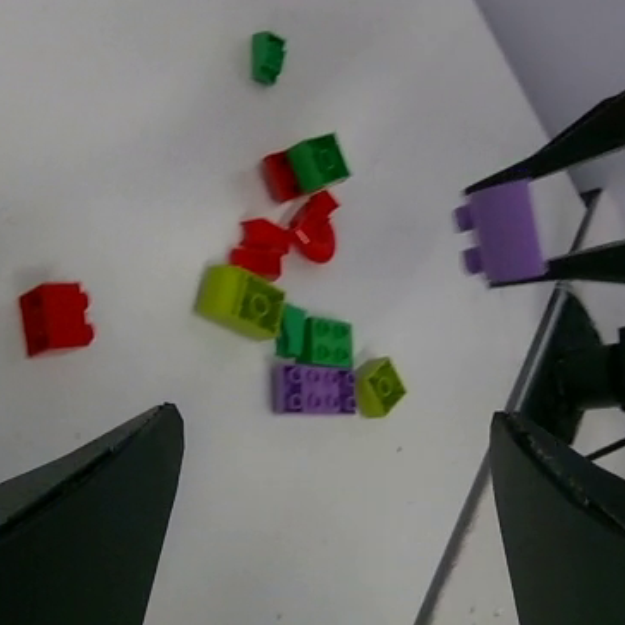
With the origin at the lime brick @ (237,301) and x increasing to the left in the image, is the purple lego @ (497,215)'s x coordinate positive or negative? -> negative
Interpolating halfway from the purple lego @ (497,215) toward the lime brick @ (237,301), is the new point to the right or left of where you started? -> left
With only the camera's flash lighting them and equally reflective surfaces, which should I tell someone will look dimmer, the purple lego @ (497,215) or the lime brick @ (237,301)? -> the lime brick
